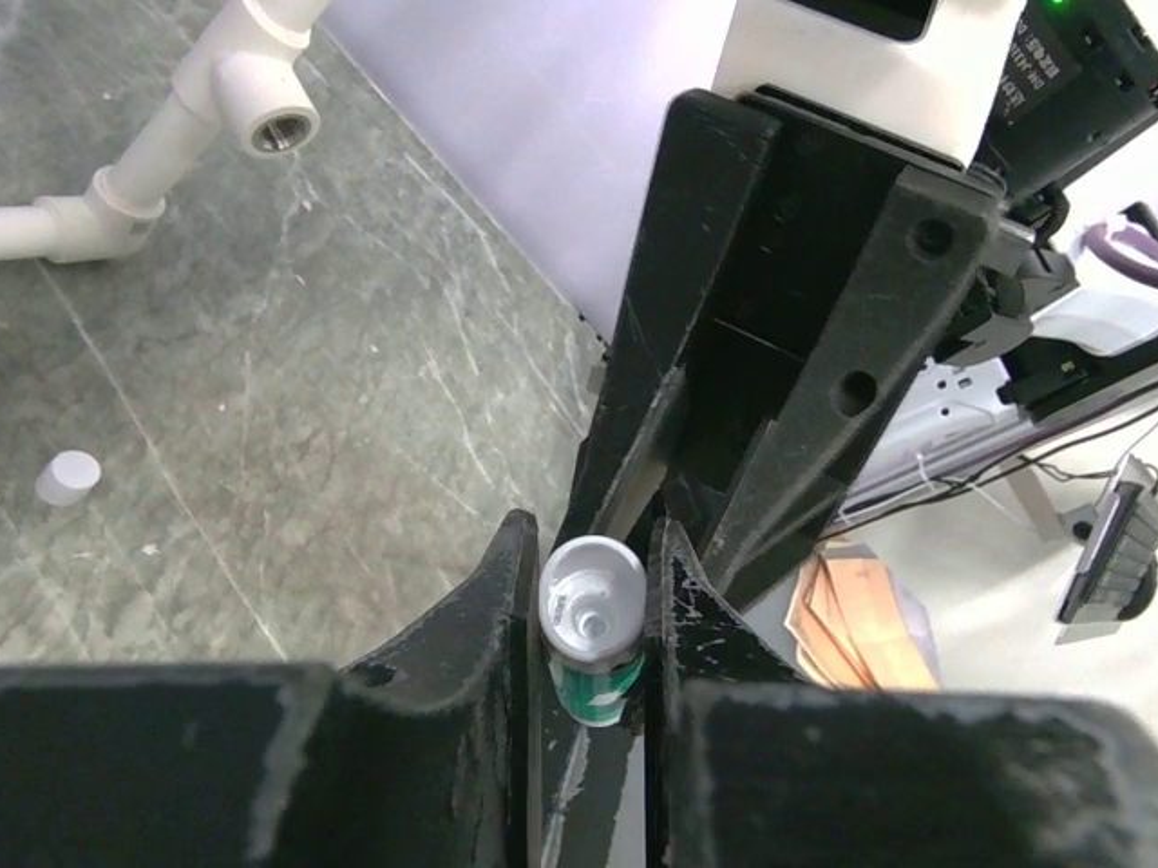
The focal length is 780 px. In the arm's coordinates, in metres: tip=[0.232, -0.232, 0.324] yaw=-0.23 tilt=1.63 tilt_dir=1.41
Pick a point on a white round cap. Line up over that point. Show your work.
White round cap: pixel (69, 478)
Where the gripper would land: (42, 860)
Error right in the picture ≈ -0.068 m (measured in the arm's xy plane; from this camera angle, the point appears right of the landing spot)
Error up in the picture ≈ 0.140 m
Picture right, in the arm's axes = (cos(yaw), sin(yaw)) = (cos(-0.23), sin(-0.23)) = (0.974, -0.228)
Picture up, in the arm's axes = (-sin(yaw), cos(yaw)) = (0.228, 0.974)
Move = error right × picture right + error up × picture up = -0.068 × (0.974, -0.228) + 0.140 × (0.228, 0.974) = (-0.034, 0.152) m
Target = tip + move = (0.232, -0.232) + (-0.034, 0.152) = (0.198, -0.080) m
Length of the move = √((-0.034)² + 0.152²) = 0.156 m
Lined up before moving (within 0.02 m)? 0.156 ≥ 0.02, so no
